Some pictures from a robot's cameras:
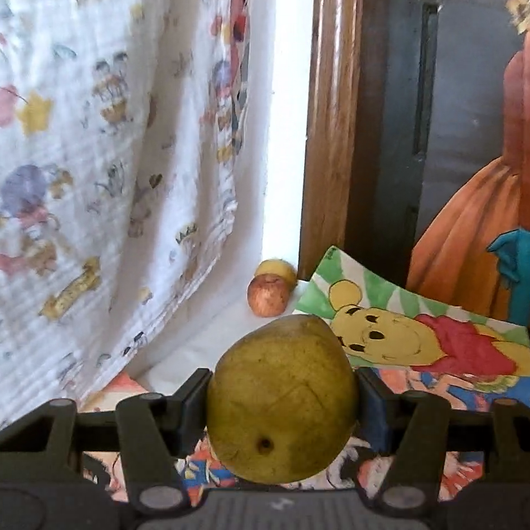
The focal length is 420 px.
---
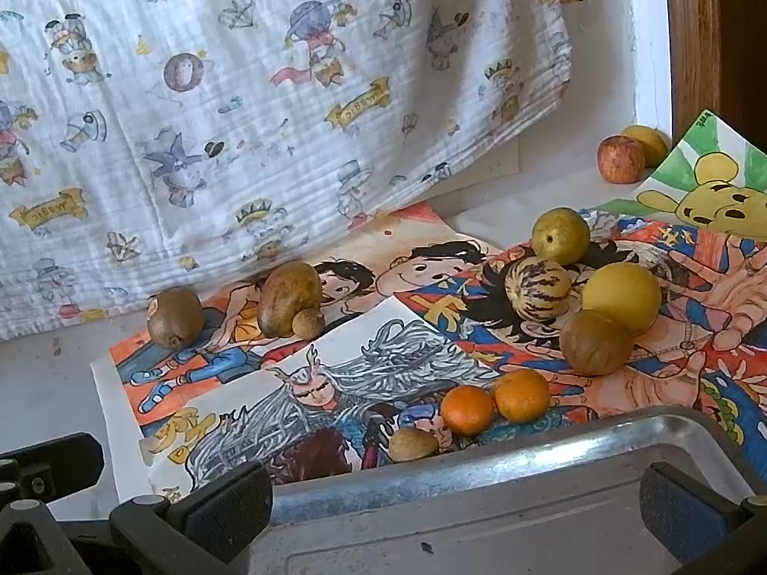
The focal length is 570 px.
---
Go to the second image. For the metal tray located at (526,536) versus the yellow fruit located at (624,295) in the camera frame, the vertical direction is down.
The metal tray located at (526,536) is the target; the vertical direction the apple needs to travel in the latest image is down.
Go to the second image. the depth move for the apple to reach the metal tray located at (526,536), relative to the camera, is closer
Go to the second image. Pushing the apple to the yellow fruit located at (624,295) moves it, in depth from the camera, closer
